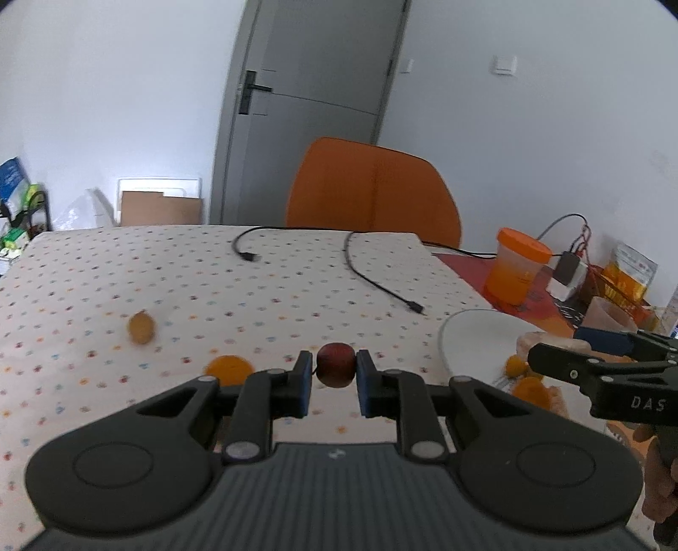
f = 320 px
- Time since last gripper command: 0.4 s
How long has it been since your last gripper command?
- 0.4 s
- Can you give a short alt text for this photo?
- A black gripper holds a small dark-red round item above a dotted table, with an orange chair and a grey door behind.
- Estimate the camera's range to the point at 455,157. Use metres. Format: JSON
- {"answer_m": 1.130}
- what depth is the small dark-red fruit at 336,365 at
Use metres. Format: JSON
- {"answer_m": 0.136}
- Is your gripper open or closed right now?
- Closed on a small dark-red item
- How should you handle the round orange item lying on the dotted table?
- Gently, without squeezing hard
